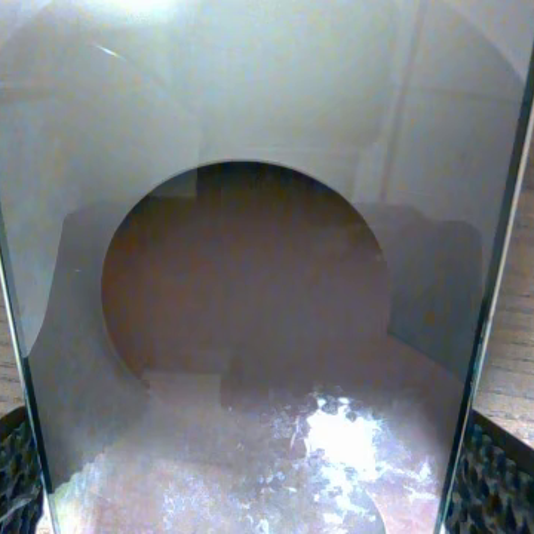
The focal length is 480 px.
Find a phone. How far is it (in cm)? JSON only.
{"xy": [252, 153], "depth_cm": 7.0}
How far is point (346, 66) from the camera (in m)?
0.066
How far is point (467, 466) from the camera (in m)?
0.090
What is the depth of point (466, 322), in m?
0.080
